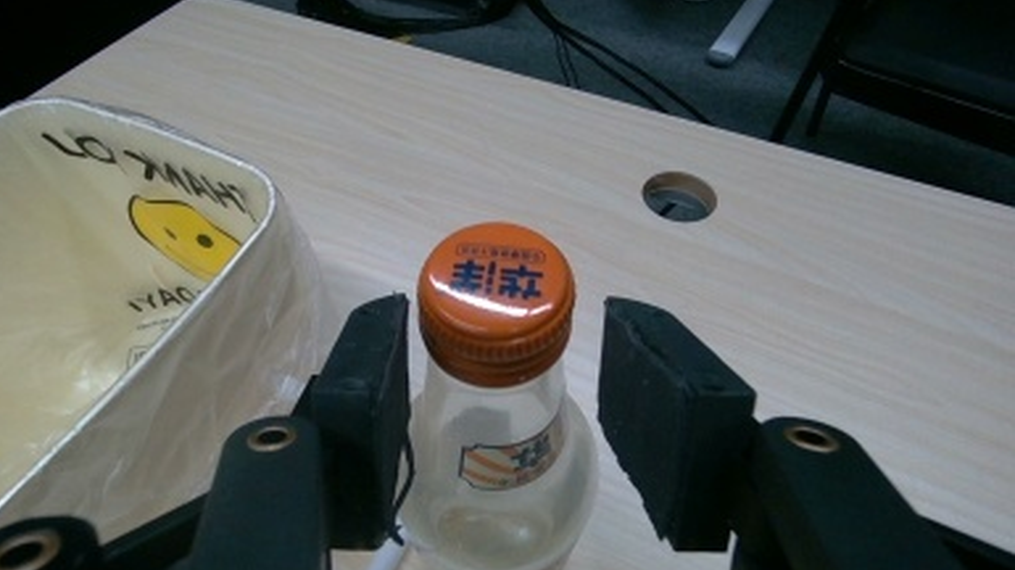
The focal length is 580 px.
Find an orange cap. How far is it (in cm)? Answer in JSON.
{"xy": [496, 294], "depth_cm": 8.8}
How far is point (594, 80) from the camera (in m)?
1.518
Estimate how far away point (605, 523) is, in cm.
27.2
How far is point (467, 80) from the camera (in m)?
0.486
